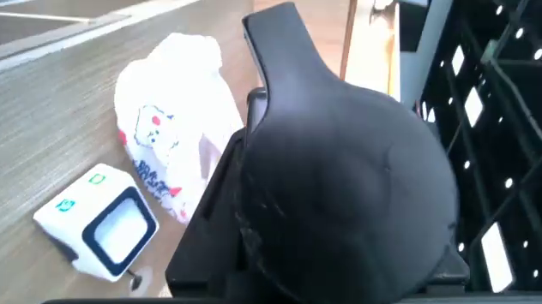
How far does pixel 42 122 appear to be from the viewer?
275 millimetres

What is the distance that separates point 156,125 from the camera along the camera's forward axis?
1.175 ft

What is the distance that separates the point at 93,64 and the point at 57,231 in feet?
0.610

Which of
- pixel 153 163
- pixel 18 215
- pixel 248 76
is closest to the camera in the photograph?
pixel 18 215

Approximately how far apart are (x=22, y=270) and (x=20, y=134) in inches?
5.79

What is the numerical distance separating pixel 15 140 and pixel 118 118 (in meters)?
0.115

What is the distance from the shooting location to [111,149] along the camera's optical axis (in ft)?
1.200

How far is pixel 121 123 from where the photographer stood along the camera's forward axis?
0.361m

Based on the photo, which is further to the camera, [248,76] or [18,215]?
[248,76]

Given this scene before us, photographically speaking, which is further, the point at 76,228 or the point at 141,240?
the point at 141,240

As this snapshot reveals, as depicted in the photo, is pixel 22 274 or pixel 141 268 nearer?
pixel 22 274

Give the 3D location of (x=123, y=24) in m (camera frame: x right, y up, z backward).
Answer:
(-0.179, 0.155, -0.337)

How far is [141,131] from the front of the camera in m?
0.361

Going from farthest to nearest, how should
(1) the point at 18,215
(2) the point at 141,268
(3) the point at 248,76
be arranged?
(3) the point at 248,76, (2) the point at 141,268, (1) the point at 18,215

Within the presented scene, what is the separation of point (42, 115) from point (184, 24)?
25.6cm

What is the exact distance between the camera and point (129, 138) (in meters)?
0.363

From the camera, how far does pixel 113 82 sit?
1.127 feet

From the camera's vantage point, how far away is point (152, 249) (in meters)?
0.505

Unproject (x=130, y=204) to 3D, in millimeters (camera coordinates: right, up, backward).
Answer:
(-172, -64, -343)

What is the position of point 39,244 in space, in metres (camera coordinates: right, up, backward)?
(-0.252, -0.101, -0.301)

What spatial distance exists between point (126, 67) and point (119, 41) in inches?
1.25

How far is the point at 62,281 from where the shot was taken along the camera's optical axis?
0.339 m

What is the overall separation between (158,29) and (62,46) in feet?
0.471
